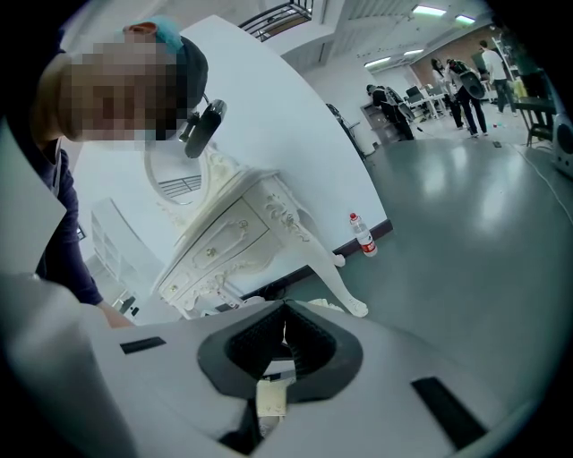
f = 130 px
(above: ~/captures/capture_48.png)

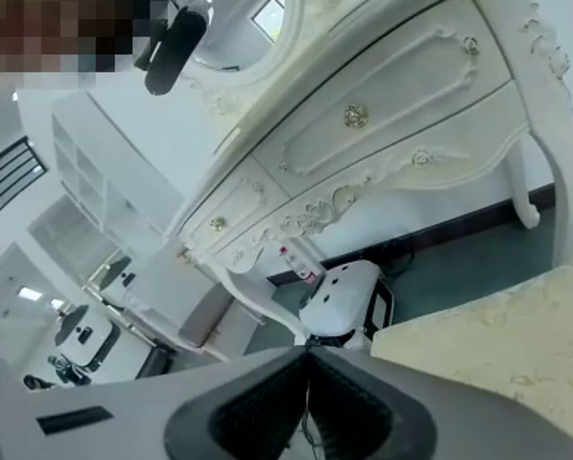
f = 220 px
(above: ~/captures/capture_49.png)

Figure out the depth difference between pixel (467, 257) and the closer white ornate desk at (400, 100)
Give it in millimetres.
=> 400 mm
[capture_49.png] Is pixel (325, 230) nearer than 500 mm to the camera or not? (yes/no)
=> No
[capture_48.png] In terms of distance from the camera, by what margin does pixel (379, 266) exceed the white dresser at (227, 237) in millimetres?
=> 287 mm
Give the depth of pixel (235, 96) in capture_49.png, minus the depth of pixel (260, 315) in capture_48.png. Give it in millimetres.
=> 602 mm
